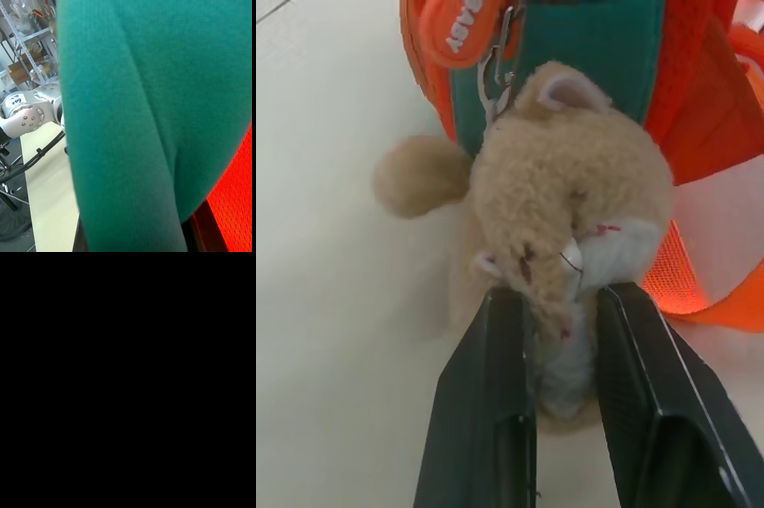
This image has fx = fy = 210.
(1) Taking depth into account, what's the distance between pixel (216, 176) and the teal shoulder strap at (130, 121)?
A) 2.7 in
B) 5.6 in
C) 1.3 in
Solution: C
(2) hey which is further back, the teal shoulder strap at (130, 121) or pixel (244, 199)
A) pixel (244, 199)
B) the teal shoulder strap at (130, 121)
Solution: A
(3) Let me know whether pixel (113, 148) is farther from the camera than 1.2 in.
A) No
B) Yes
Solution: B
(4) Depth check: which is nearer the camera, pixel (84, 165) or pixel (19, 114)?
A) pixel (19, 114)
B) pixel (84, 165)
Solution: B
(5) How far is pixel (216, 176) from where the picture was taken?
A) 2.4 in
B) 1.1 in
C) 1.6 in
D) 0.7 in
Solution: A
